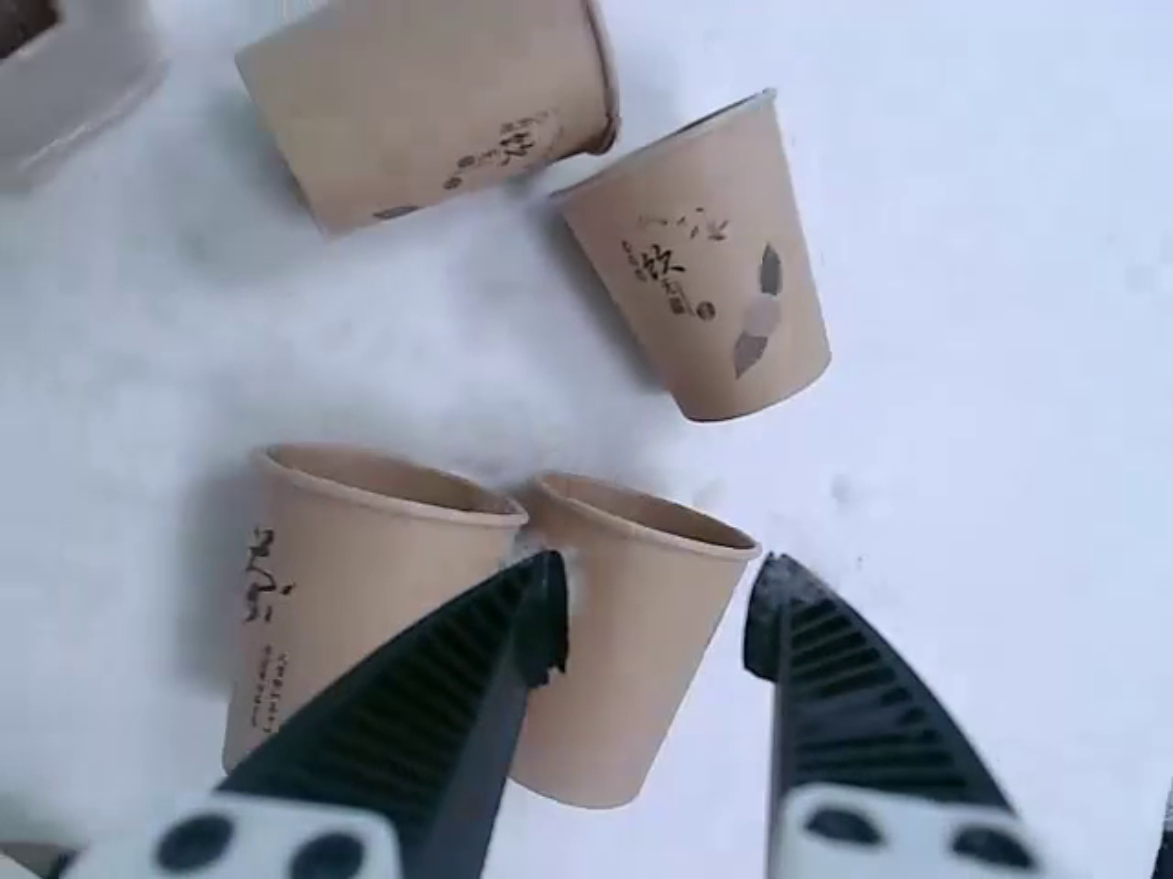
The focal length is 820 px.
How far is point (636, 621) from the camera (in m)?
0.223
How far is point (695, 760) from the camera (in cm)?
31.6
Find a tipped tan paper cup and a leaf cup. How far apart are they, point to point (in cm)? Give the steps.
Tipped tan paper cup: pixel (633, 704), depth ≈ 23.0 cm
Leaf cup: pixel (706, 257), depth ≈ 22.4 cm
Offset across the image ≈ 12.5 cm
Depth offset = 23.0 − 22.4 = 0.6 cm
Straight-line distance = √(offset across the image² + depth offset²) = √(12.5² + 0.6²) = 12.5 cm
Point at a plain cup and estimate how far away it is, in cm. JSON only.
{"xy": [431, 101], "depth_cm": 20.4}
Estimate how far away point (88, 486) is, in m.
0.240
